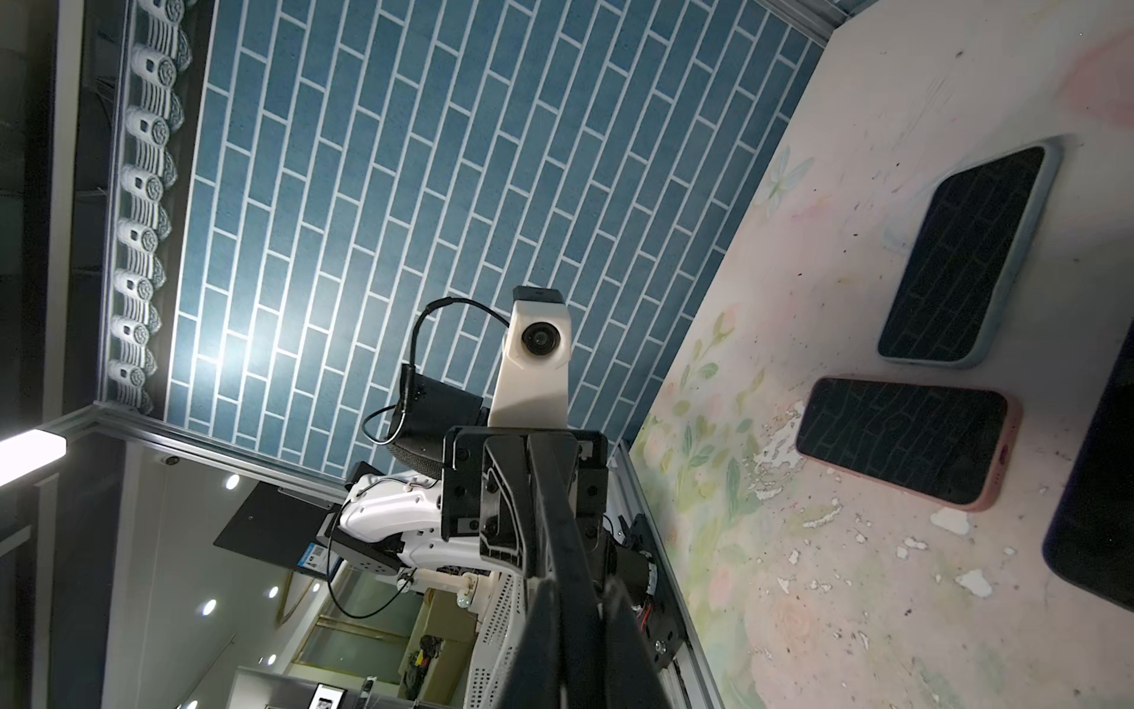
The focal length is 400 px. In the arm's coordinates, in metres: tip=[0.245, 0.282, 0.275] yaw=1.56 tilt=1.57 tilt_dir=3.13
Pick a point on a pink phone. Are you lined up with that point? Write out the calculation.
Pink phone: pixel (902, 442)
Spot straight below the gripper: below the image
Offset right in the image ≈ 0.032 m
Offset up in the image ≈ 0.172 m
Image right, in the arm's axes = (cos(yaw), sin(yaw)) = (cos(1.56), sin(1.56)) = (0.011, 1.000)
Image up, in the arm's axes = (-sin(yaw), cos(yaw)) = (-1.000, 0.011)
Move = offset right × image right + offset up × image up = 0.032 × (0.011, 1.000) + 0.172 × (-1.000, 0.011) = (-0.172, 0.034) m
Target = tip + move = (0.245, 0.282) + (-0.172, 0.034) = (0.073, 0.316) m
Length of the move = √((-0.172)² + 0.034²) = 0.175 m
Lined up (within 0.02 m)? 0.175 ≥ 0.02, so no
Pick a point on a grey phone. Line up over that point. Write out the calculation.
Grey phone: pixel (963, 257)
Spot straight below the gripper: below the image
Offset right in the image ≈ 0.153 m
Offset up in the image ≈ 0.232 m
Image right, in the arm's axes = (cos(yaw), sin(yaw)) = (cos(1.56), sin(1.56)) = (0.011, 1.000)
Image up, in the arm's axes = (-sin(yaw), cos(yaw)) = (-1.000, 0.011)
Move = offset right × image right + offset up × image up = 0.153 × (0.011, 1.000) + 0.232 × (-1.000, 0.011) = (-0.230, 0.156) m
Target = tip + move = (0.245, 0.282) + (-0.230, 0.156) = (0.015, 0.438) m
Length of the move = √((-0.230)² + 0.156²) = 0.278 m
Lined up to begin with (within 0.02 m)? 0.278 ≥ 0.02, so no
